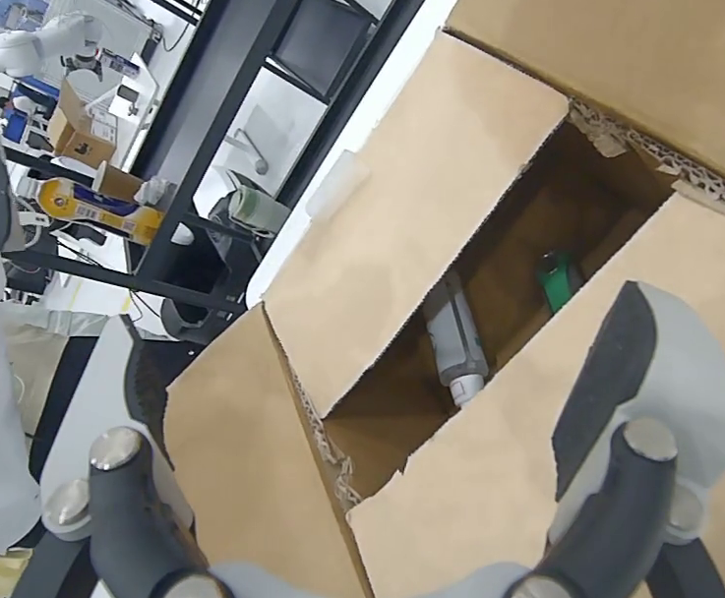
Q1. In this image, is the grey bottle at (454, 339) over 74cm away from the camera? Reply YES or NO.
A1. NO

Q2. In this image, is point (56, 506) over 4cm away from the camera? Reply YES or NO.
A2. YES

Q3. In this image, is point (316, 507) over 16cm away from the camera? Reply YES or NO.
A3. YES

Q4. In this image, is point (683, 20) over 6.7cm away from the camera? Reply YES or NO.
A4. YES

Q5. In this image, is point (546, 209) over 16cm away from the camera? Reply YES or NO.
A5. YES

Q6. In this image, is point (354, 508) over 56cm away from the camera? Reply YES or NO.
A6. NO

